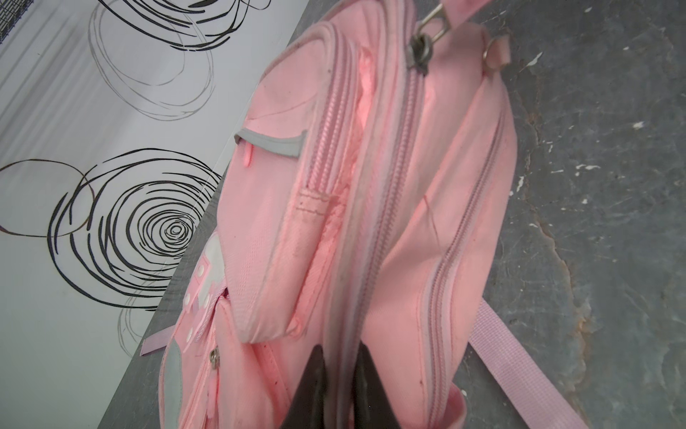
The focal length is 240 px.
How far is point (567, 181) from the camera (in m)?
0.185
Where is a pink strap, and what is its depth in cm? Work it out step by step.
Location: (539, 403)
Edges: (503, 389), (535, 363)
Size in the image = sqrt((535 - 503)^2 + (389 - 363)^2) = 41 px
Actual size ≈ 2.7 cm
Depth = focal length * actual size / size in the image = 240 * 2.7 / 41 = 15.8 cm
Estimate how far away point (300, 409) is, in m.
0.062
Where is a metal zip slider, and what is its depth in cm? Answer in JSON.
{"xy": [420, 48], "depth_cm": 8.1}
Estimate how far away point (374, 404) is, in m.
0.064
